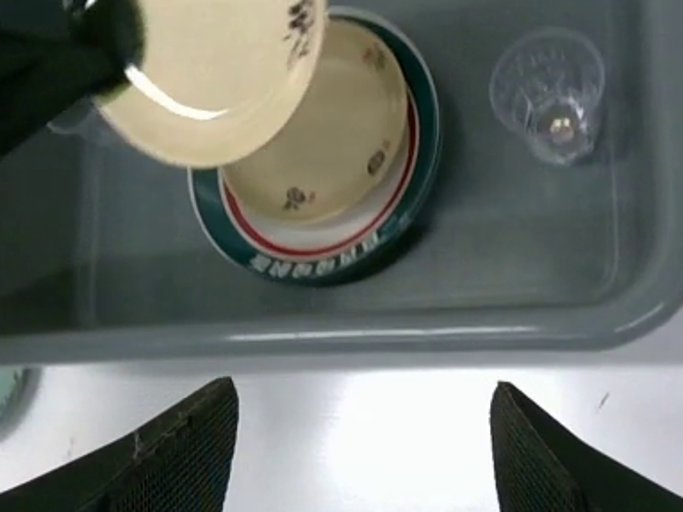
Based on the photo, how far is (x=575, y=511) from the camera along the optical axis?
0.08 metres

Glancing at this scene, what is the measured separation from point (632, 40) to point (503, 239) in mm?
146

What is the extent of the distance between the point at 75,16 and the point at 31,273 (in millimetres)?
257

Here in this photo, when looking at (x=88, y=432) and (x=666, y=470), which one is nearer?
(x=666, y=470)

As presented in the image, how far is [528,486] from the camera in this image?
101 millimetres

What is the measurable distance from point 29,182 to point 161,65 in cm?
25.4

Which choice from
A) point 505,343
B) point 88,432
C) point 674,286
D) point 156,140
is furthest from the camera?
point 88,432

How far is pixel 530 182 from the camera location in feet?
1.49

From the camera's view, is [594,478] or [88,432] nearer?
[594,478]

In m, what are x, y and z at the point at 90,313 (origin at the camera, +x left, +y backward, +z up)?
(0.209, -0.597, -0.048)

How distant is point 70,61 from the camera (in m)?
0.38

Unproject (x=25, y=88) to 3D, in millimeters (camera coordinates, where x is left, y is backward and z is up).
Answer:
(159, -370, 84)

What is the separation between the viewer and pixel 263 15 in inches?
13.65

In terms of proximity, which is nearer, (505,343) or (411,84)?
(505,343)

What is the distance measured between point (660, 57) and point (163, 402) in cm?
42.9

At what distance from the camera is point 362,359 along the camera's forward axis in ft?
1.60

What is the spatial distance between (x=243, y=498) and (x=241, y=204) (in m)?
0.22

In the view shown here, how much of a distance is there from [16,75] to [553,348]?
0.967 ft

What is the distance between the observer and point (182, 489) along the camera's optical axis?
0.362 ft

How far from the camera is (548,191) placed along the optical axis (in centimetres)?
44.9

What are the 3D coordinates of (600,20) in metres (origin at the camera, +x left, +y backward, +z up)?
(-0.169, -0.457, 0.154)

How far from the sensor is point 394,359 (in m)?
0.48

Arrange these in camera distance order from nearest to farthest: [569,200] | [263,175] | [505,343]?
[505,343] < [569,200] < [263,175]
